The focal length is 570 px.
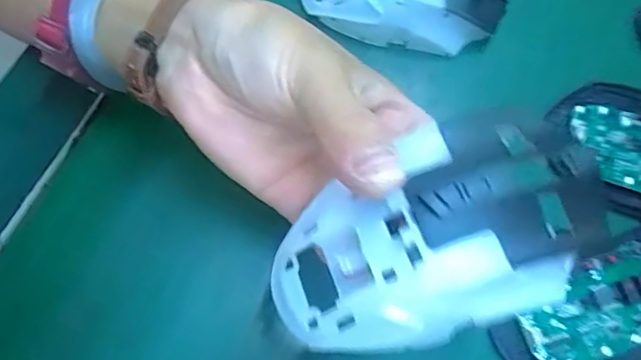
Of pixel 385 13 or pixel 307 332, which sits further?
pixel 385 13

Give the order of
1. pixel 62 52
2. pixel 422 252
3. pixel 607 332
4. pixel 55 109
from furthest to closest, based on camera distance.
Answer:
1. pixel 55 109
2. pixel 607 332
3. pixel 62 52
4. pixel 422 252

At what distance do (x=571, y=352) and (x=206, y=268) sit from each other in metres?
0.187

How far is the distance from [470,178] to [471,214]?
0.011m

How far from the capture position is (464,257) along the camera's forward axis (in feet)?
0.574

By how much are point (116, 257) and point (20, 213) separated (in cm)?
5.2

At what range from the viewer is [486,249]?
17.5 centimetres

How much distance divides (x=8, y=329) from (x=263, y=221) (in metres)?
0.138

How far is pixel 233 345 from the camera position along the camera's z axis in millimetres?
305

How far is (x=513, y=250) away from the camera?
0.175 meters

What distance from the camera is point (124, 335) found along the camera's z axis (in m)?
0.302

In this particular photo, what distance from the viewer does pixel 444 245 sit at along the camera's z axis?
176mm

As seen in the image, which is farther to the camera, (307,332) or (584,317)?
(584,317)

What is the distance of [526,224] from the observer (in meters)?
0.177

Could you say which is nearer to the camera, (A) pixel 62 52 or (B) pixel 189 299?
(A) pixel 62 52

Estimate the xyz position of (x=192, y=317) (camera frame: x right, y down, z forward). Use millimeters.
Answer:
(-68, 73, 306)

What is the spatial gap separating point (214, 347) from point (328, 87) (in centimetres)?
17.9

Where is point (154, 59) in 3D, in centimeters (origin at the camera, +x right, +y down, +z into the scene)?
(-6.5, -4.7, 22.4)

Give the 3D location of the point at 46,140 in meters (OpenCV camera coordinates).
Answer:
(-0.153, -0.022, 0.320)

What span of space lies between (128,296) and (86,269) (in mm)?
26

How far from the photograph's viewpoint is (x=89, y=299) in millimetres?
298

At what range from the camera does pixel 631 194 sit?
12.27 inches

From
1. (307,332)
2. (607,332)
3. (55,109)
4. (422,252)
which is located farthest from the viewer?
(55,109)
